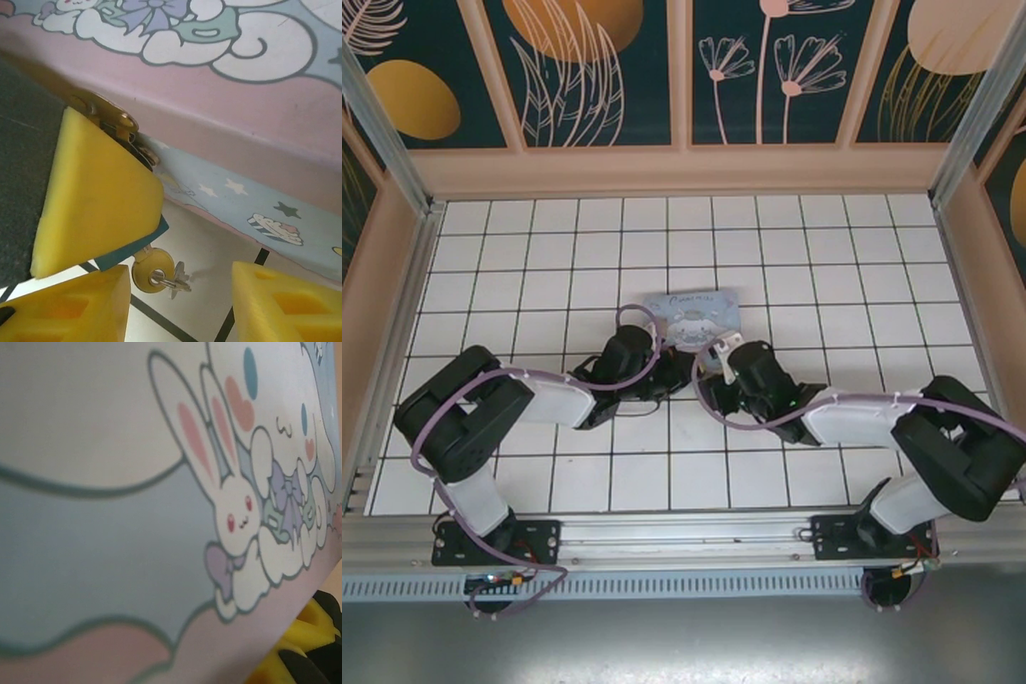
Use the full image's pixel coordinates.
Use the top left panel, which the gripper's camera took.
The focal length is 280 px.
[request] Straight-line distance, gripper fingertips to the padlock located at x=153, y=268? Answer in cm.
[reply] ~1.0 cm
